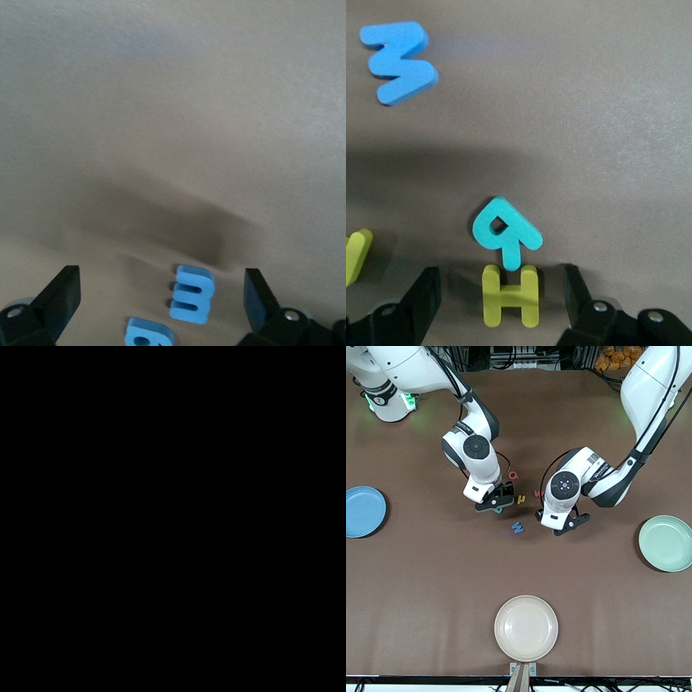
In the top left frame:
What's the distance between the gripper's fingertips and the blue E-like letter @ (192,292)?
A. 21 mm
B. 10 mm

A.

